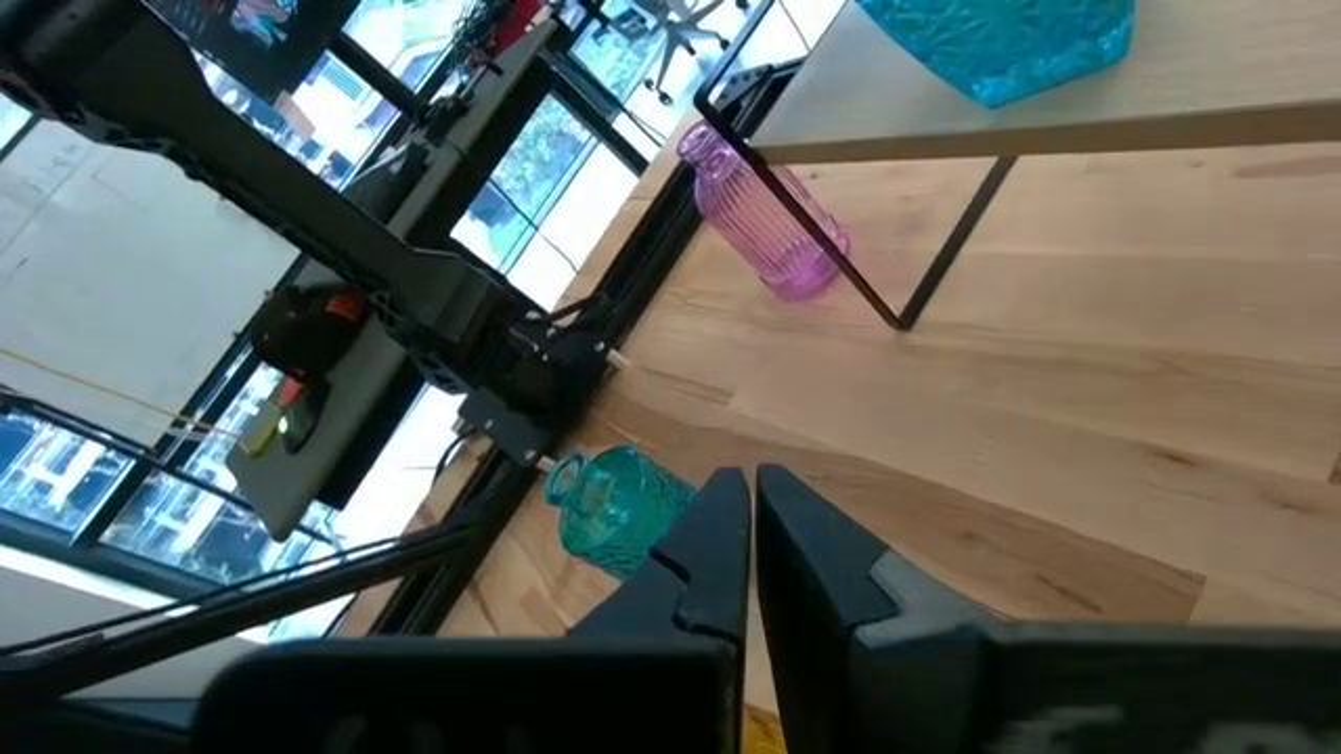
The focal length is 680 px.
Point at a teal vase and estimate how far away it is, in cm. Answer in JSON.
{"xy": [621, 499], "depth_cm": 34.0}
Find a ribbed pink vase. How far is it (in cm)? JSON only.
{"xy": [742, 210], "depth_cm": 42.4}
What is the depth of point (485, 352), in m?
0.523
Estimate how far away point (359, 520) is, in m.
0.878
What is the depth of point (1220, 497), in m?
0.240
